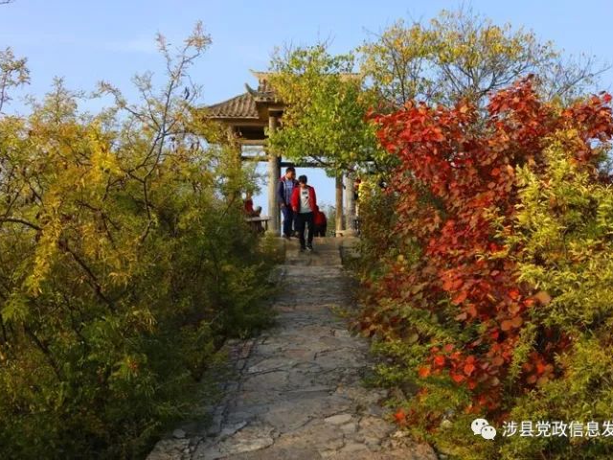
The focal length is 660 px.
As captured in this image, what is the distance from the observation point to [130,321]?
383 cm

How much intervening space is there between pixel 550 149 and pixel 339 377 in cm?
245

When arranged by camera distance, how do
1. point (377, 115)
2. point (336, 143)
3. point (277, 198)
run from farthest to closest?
point (277, 198), point (336, 143), point (377, 115)

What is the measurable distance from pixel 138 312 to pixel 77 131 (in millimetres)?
1418

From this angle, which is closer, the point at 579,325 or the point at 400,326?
the point at 579,325

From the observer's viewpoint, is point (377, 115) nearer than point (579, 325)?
No

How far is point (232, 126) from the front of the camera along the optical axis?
17.1m

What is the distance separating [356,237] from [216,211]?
7558mm

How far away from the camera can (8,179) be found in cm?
387

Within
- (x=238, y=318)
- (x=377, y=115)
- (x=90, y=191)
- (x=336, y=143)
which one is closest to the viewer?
(x=90, y=191)

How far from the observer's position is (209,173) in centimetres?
625

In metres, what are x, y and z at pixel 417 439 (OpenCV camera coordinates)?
(0.64, 1.21, 3.80)

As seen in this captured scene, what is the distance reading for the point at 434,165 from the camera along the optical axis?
173 inches

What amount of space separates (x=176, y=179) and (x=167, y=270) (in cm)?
84

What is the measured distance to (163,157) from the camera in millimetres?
5233

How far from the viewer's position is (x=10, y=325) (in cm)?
377

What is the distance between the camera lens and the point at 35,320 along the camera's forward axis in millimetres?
3779

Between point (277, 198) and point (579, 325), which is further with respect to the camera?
point (277, 198)

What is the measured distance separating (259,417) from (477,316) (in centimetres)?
158

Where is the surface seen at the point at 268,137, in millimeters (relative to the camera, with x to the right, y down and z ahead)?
(-873, -2135, 15165)

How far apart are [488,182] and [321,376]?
2013 millimetres

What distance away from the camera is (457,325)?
155 inches

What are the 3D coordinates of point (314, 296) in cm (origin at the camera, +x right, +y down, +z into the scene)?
(11, 88, 870)
